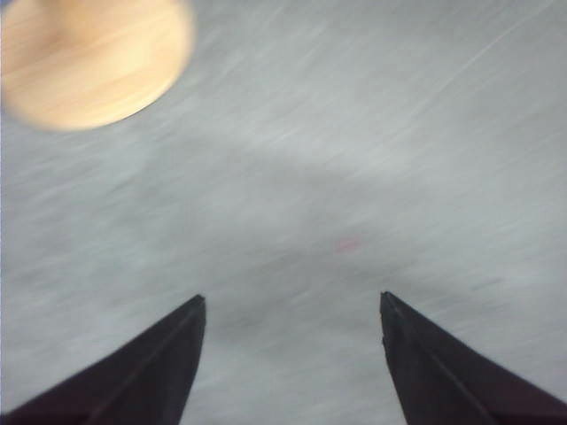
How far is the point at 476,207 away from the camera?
0.271m

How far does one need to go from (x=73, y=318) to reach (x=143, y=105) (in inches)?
6.02

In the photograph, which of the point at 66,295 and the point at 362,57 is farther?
the point at 362,57

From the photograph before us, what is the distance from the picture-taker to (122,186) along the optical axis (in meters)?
0.275

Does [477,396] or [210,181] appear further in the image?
[210,181]

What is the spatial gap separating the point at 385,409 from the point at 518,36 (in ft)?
0.984

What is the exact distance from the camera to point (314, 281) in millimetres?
252

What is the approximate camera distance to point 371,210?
270 millimetres

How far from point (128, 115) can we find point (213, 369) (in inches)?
7.39

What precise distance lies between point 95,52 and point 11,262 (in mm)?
160

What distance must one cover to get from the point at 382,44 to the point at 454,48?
0.057 meters

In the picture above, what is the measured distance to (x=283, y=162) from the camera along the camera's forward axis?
28.2 cm

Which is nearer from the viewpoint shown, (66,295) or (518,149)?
(66,295)

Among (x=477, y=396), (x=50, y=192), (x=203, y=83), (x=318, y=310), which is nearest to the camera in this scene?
(x=477, y=396)

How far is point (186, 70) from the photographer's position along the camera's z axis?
1.021 ft

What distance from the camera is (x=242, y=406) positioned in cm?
22.6

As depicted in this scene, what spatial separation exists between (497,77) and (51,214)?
0.337 m

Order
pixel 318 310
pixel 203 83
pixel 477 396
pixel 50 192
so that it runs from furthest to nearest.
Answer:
1. pixel 203 83
2. pixel 50 192
3. pixel 318 310
4. pixel 477 396

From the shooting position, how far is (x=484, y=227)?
0.874 ft

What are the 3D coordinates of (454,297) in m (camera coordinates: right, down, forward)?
(0.101, 0.054, 0.249)

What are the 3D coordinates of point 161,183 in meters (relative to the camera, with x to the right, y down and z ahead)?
(-0.089, -0.019, 0.276)

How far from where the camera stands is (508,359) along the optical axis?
237 millimetres

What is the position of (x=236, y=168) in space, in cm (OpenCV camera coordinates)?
(-3.8, -3.0, 28.0)
